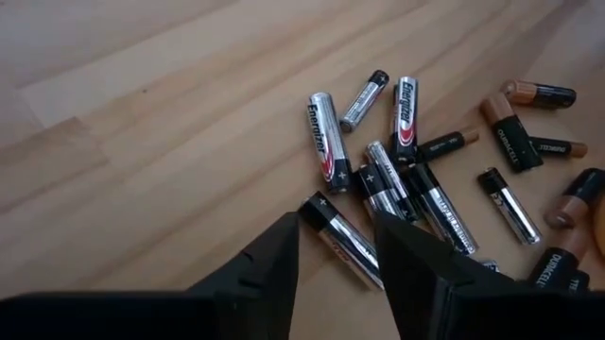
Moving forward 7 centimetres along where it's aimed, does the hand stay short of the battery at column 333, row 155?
Nope.
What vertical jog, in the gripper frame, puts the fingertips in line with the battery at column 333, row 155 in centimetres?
Up by 1.5 centimetres.
